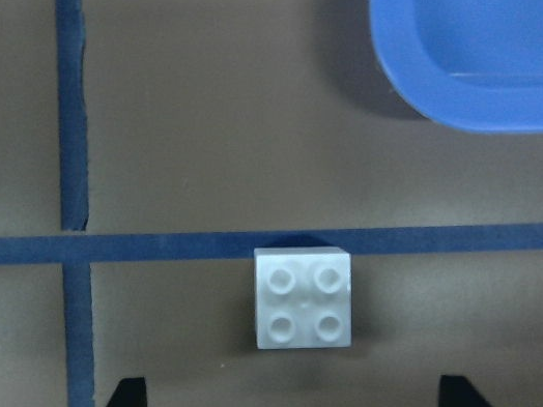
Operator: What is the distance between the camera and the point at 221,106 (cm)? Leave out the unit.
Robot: 18.1
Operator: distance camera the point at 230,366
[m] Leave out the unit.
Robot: 0.183
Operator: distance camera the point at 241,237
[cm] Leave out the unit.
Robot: 18.2
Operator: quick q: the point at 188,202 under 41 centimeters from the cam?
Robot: yes
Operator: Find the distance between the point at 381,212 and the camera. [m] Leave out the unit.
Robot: 0.185
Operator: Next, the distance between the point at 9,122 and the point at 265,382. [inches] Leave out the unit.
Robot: 5.4
